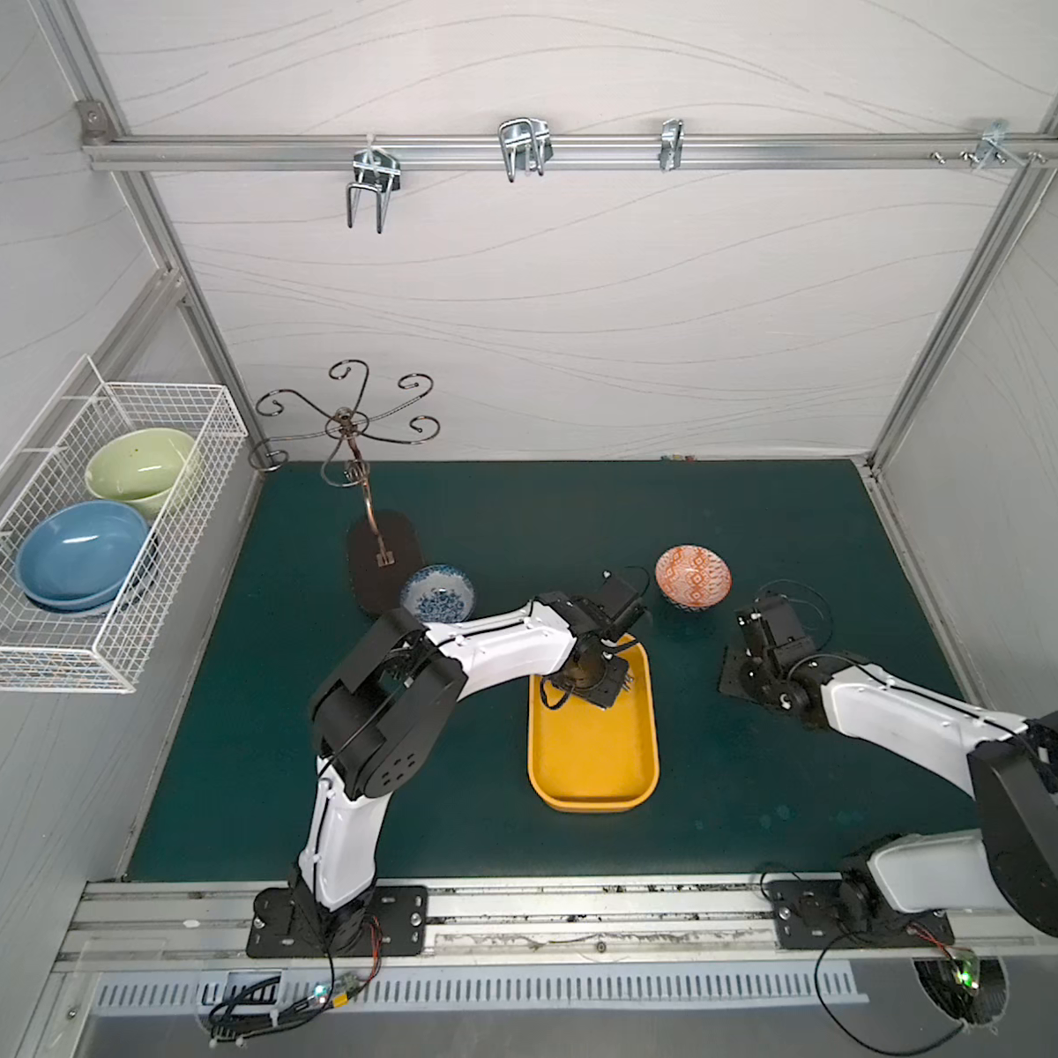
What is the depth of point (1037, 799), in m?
0.445
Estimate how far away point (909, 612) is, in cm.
105.0
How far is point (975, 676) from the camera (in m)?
1.012
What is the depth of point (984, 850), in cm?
47.8
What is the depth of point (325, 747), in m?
0.537
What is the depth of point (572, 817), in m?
0.833
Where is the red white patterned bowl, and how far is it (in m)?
(693, 576), 1.059 m
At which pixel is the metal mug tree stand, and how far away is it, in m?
(349, 427), 0.839 m
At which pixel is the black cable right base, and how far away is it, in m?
(829, 935), 0.741 m
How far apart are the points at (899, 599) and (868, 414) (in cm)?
35.9
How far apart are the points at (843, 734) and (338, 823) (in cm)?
48.2
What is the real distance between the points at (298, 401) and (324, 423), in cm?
5.7
